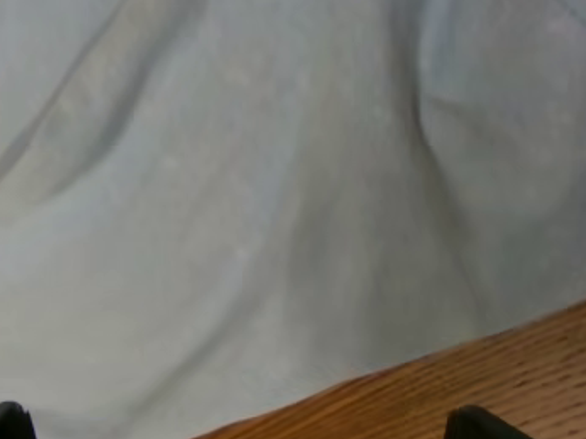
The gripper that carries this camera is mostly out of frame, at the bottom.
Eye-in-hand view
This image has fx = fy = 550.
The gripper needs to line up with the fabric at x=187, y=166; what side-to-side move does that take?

Left by 2 cm.

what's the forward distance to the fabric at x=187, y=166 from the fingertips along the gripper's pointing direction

11 cm.

